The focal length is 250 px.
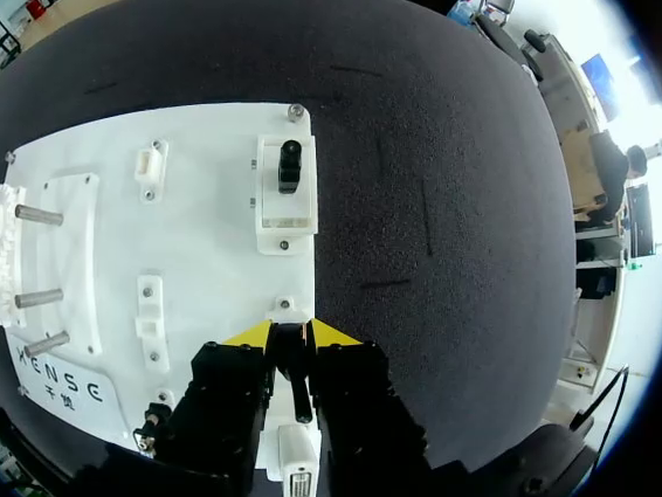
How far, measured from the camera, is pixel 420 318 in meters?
0.16

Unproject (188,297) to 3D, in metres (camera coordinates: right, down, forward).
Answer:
(-0.076, 0.028, 0.117)

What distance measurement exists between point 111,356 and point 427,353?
21.9 centimetres

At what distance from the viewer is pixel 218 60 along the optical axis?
128mm

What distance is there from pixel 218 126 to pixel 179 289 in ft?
0.32

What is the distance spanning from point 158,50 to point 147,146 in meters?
0.10

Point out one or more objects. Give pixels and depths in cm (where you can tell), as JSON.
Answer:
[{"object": "white multi-pin plug", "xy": [297, 468]}, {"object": "white socket board", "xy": [211, 228], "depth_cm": 12.1}]

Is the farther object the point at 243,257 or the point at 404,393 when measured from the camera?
the point at 404,393

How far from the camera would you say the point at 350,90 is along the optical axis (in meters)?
0.15

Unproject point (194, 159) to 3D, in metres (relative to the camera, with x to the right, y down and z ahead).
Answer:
(-0.076, -0.050, 0.118)

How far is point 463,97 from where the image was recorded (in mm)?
186

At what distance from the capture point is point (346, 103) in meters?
0.15

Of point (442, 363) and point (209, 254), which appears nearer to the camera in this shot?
point (209, 254)

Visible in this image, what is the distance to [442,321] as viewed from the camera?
16.7cm

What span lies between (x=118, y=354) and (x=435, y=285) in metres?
0.22

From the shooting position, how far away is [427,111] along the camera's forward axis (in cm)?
17.1

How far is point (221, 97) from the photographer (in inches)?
5.11

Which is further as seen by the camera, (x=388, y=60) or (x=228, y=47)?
(x=388, y=60)
